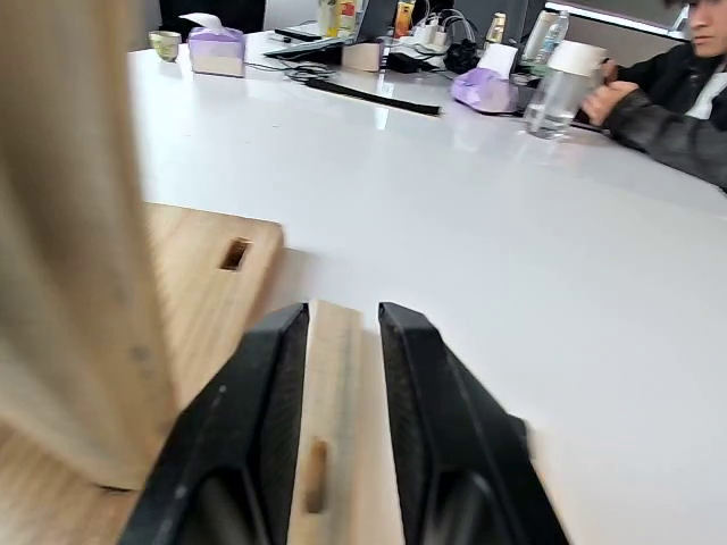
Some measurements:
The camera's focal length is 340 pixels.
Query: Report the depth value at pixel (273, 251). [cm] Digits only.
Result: 24.3
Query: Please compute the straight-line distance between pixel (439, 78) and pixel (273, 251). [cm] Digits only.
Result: 92.3
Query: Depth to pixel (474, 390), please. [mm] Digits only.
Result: 65
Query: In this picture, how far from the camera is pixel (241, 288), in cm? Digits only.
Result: 21.1
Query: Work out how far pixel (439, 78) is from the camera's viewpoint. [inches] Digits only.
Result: 36.7
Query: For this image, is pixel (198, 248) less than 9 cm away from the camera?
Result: no
